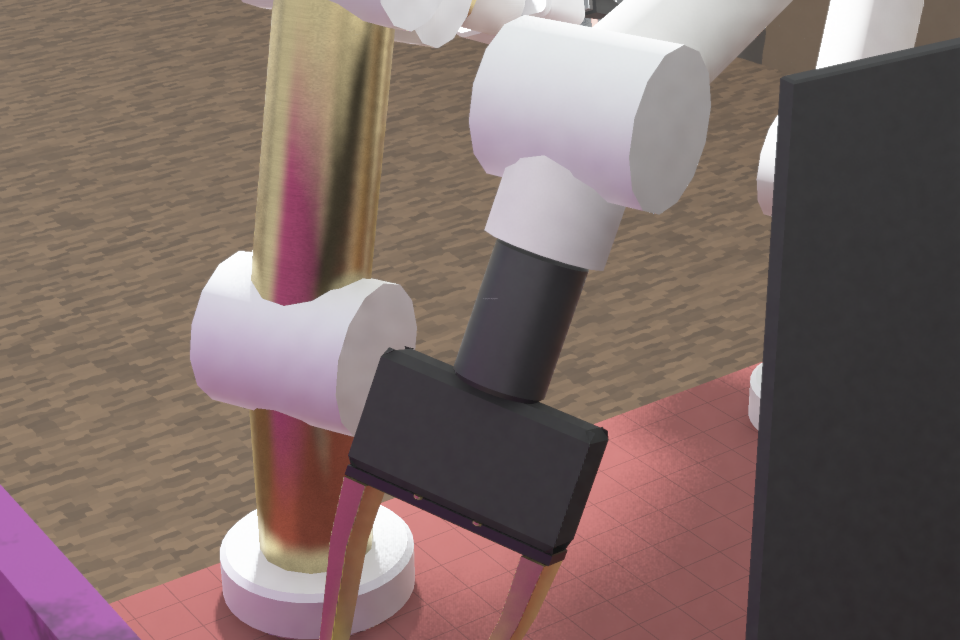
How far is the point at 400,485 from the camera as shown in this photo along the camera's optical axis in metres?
0.956

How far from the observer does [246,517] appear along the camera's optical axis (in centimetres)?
124.7

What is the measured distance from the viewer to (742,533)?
4.222 feet

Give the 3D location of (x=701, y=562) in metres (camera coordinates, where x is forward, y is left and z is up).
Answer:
(1.256, -0.146, -0.160)

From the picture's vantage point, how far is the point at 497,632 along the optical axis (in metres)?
0.936

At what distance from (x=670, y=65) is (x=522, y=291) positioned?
12.8 centimetres

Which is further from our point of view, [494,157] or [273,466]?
[273,466]

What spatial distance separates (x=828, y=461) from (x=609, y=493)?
1.830ft

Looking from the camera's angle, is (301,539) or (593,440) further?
(301,539)

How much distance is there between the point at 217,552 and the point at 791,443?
1.882 m

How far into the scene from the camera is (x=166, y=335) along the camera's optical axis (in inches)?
123.85

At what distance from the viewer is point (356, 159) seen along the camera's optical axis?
110.1 centimetres

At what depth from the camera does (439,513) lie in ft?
3.108

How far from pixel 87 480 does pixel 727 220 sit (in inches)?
53.85

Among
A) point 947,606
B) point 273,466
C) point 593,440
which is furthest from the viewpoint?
point 273,466

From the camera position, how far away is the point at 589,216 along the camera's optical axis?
90.4cm

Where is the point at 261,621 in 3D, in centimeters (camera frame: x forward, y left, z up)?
(118.3, 13.6, -18.8)

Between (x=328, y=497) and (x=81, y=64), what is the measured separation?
3391mm

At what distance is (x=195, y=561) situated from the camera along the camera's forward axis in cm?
254.8

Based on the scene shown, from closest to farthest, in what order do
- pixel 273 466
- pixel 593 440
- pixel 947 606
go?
pixel 947 606, pixel 593 440, pixel 273 466

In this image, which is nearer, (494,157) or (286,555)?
(494,157)

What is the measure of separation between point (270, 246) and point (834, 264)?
1.497 ft

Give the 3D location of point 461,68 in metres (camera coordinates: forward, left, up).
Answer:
(4.325, 0.042, 0.572)
